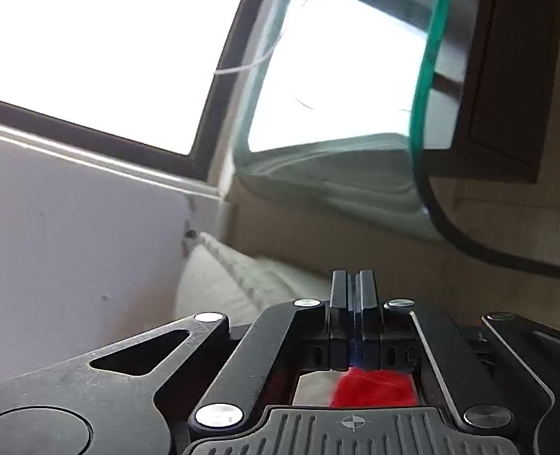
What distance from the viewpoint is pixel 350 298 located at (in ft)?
0.343

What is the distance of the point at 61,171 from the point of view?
23.07 inches

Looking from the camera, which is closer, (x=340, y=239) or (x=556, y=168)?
(x=556, y=168)

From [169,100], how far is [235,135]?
0.141m

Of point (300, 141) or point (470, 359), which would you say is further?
point (300, 141)

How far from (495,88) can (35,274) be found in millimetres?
619

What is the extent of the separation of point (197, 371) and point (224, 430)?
0.020m

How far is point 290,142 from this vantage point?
18.39 inches

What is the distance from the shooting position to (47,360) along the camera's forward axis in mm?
606

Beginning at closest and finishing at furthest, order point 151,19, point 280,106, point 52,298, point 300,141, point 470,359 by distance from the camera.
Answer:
point 470,359 → point 300,141 → point 280,106 → point 52,298 → point 151,19

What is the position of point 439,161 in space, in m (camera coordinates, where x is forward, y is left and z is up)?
(0.333, -0.123, 0.050)

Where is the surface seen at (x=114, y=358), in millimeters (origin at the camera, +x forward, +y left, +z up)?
(74, 29, -23)

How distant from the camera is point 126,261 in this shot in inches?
24.78

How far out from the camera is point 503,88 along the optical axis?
300 millimetres

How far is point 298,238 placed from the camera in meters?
0.704

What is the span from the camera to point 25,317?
590mm

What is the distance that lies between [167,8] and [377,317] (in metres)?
0.764

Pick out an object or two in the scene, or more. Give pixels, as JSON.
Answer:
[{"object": "glass table", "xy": [446, 29]}]
